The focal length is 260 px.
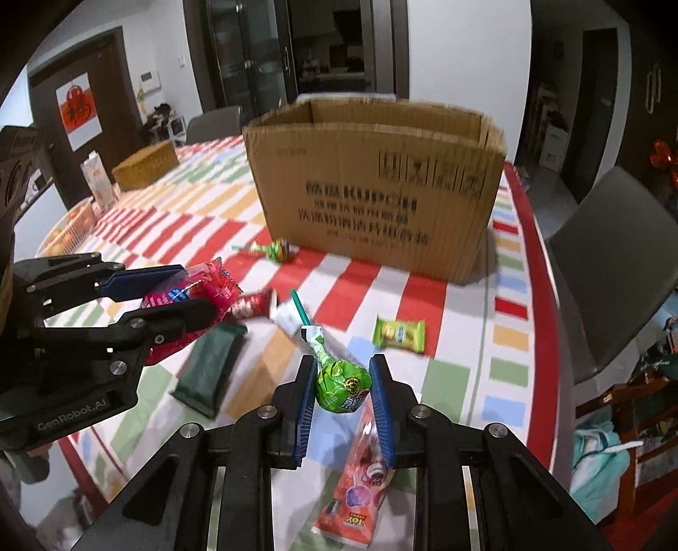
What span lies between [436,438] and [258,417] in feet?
0.179

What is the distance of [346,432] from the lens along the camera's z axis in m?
0.171

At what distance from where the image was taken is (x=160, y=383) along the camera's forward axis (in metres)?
0.198

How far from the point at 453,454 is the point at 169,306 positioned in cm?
12.7

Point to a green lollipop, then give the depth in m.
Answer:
(341, 387), 0.102 m

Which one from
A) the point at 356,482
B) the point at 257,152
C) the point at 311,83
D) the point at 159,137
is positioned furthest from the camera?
the point at 311,83

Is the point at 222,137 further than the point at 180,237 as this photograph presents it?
Yes

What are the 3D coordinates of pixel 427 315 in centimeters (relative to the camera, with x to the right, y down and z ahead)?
(7.8, 2.2, 23.1)

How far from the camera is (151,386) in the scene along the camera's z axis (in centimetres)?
19.5

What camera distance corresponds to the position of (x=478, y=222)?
18.3 centimetres

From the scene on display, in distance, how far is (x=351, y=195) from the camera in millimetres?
215

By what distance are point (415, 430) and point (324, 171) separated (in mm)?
202

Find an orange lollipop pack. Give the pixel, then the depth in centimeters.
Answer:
(360, 487), 13.6 centimeters

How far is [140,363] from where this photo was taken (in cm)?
7.6

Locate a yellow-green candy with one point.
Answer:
[398, 334]

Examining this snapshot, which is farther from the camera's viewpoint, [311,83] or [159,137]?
[311,83]

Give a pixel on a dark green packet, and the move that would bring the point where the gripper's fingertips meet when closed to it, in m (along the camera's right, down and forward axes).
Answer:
(210, 368), offset (-0.115, 0.029, 0.068)

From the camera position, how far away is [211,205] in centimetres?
40.6

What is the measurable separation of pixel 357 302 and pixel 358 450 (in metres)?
0.135

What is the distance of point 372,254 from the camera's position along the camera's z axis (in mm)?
265

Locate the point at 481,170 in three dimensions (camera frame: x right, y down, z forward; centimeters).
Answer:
(9.7, -8.5, 15.0)

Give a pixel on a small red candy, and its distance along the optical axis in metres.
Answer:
(250, 302), 0.233 metres
